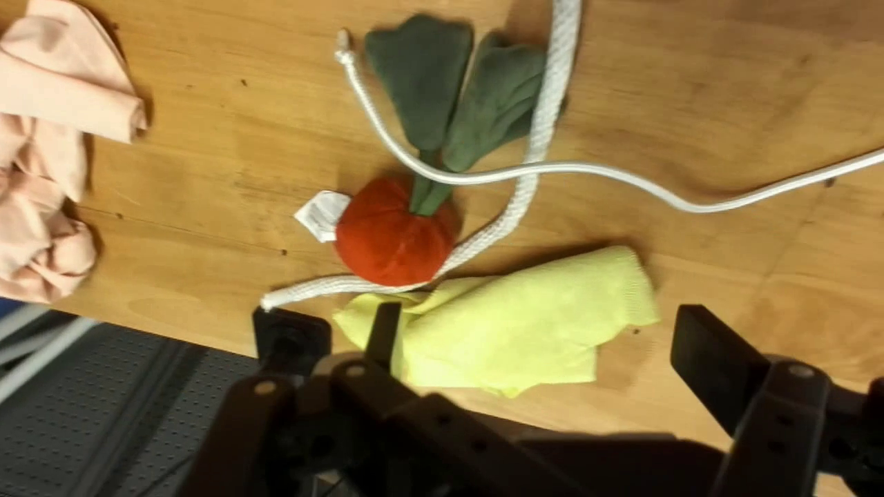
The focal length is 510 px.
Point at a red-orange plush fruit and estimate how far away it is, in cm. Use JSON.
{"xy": [394, 246], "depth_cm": 32.0}
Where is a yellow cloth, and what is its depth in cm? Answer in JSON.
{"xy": [501, 333], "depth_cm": 37.8}
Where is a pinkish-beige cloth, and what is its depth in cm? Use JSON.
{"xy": [69, 97], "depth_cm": 34.7}
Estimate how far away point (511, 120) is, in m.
0.295
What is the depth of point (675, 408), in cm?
44.6
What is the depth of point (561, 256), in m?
0.379
